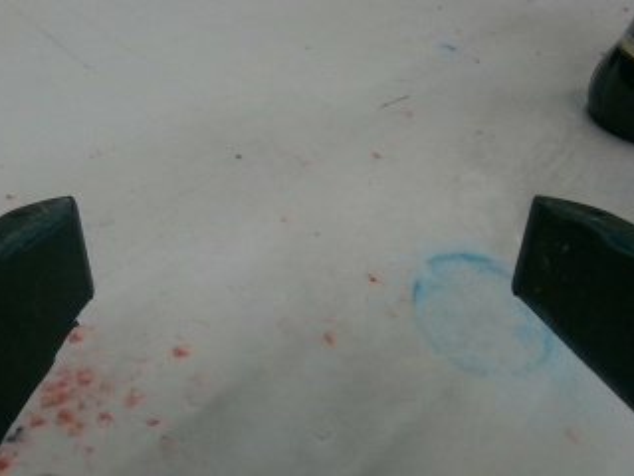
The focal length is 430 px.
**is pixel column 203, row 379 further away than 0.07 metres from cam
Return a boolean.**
true

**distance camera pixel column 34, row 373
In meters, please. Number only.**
0.064

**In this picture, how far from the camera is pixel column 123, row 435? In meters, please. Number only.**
0.132

